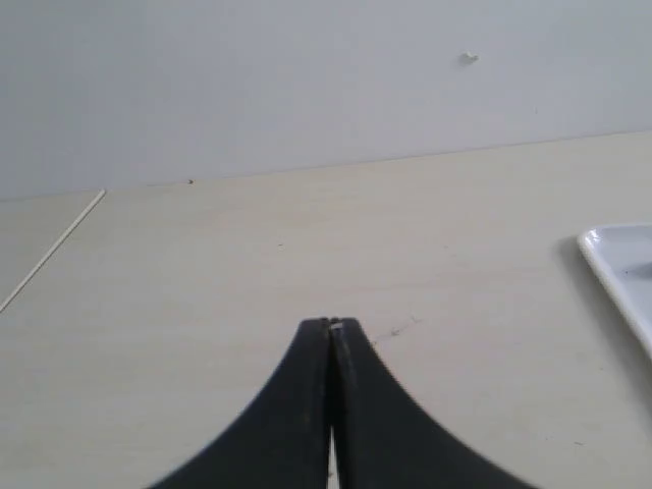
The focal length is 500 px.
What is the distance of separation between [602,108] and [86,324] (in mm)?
668

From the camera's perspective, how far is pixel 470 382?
344 millimetres

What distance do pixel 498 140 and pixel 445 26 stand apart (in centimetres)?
17.3

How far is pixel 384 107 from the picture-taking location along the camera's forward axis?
675 millimetres

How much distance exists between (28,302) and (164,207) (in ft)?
0.664

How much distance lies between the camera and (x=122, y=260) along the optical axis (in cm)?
55.5

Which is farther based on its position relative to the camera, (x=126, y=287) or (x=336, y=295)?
(x=126, y=287)

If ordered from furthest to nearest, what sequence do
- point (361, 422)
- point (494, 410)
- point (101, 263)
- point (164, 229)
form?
point (164, 229)
point (101, 263)
point (494, 410)
point (361, 422)

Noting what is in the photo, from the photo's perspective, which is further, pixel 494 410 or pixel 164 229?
pixel 164 229

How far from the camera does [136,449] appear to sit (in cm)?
33.5

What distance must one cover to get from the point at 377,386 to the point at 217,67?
619 mm

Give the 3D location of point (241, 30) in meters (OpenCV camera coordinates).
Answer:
(-0.101, -0.235, 0.618)

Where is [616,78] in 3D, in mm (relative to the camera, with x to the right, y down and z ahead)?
(375, -183, 650)

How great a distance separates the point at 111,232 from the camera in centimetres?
61.8

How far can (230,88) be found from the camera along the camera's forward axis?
0.657 metres

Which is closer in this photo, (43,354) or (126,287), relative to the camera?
(43,354)

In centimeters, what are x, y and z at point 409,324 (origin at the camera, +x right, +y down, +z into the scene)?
(6.8, 8.2, 40.2)

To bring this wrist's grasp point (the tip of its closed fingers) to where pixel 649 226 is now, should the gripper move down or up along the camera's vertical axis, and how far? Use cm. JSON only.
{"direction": "up", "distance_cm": 2.7}

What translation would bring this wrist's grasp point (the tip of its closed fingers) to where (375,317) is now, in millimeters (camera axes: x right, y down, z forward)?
(41, 47, 296)

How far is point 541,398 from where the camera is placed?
0.326 m

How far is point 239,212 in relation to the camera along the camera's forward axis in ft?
2.033

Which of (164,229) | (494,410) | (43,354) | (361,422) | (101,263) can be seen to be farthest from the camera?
(164,229)

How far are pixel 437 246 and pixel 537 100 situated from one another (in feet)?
1.000

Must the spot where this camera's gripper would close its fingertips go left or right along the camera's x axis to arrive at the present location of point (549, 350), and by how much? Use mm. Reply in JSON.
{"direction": "right", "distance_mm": 158}

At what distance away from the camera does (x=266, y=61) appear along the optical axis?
640 mm

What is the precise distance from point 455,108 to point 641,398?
44.6 cm

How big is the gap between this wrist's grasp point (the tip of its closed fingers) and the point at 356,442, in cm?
5.1
